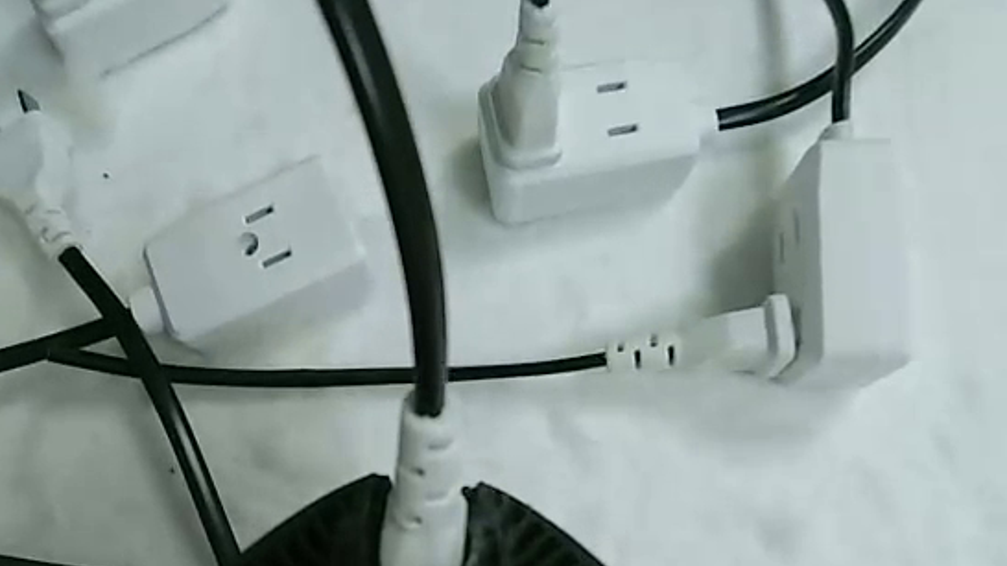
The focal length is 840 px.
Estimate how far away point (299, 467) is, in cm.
19.1
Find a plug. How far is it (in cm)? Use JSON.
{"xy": [19, 159], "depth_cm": 21.1}
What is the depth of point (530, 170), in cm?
18.6
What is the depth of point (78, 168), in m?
0.218
